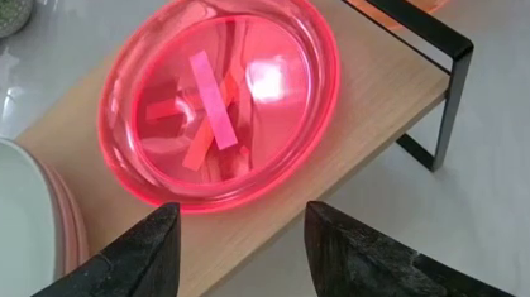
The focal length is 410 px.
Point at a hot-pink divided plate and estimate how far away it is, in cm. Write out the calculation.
Position in the image: (223, 86)
Edges: (128, 188), (310, 5)
Span in the image = √((310 − 128)² + (188 − 5)²) = 258 px
True span ≈ 15.5 cm
Depth = focal length × true span ÷ span in the image = 410 × 15.5 ÷ 258 = 24.6 cm
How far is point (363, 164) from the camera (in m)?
0.222
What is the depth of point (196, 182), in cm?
24.5
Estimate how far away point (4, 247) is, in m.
0.258
